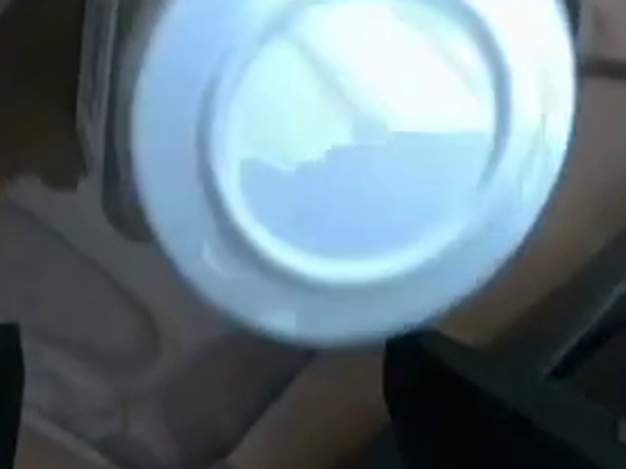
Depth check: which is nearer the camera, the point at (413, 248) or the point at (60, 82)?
the point at (413, 248)
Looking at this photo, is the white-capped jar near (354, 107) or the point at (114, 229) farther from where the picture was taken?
the point at (114, 229)
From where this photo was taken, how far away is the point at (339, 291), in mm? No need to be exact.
82mm
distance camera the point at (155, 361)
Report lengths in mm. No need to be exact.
196mm
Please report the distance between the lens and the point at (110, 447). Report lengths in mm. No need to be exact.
199mm
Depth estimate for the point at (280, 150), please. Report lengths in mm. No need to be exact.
76mm
